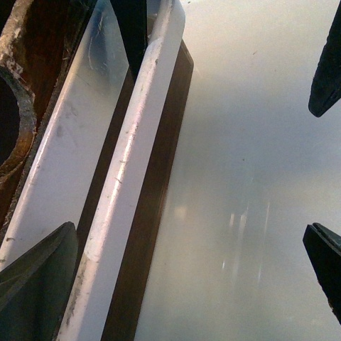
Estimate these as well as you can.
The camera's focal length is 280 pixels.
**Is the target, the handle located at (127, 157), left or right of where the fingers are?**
Left

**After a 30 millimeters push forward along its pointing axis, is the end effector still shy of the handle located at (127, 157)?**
No

